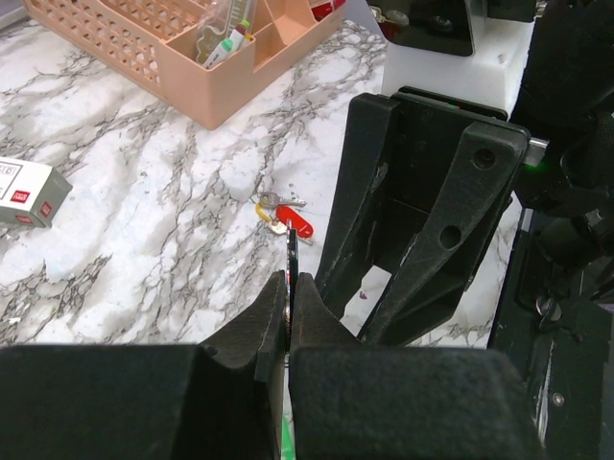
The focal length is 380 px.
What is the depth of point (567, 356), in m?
0.402
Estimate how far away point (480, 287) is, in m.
0.427
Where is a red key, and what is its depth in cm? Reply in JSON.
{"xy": [284, 213], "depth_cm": 42.3}
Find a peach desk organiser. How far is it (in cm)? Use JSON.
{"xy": [144, 38], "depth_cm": 41.2}
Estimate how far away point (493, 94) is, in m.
0.150
